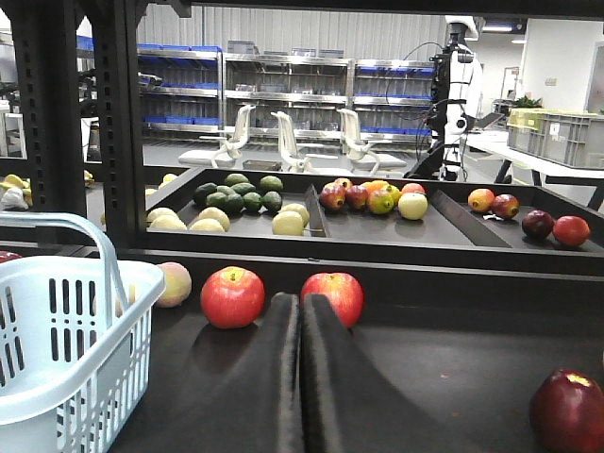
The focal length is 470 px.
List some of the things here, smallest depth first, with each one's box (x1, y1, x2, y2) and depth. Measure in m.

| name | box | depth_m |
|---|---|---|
| red apple | [529, 370, 604, 453] | 0.473 |
| white plastic basket | [0, 212, 164, 453] | 0.581 |
| red apple | [200, 266, 265, 328] | 0.686 |
| red apple | [301, 273, 364, 328] | 0.701 |
| red apple | [553, 215, 591, 246] | 1.141 |
| dark red apple | [521, 210, 555, 240] | 1.196 |
| red apple | [319, 184, 345, 211] | 1.375 |
| dark red apple | [491, 194, 520, 220] | 1.377 |
| red apple | [345, 185, 369, 210] | 1.407 |
| red apple | [468, 188, 495, 212] | 1.436 |
| red apple | [400, 183, 426, 194] | 1.481 |

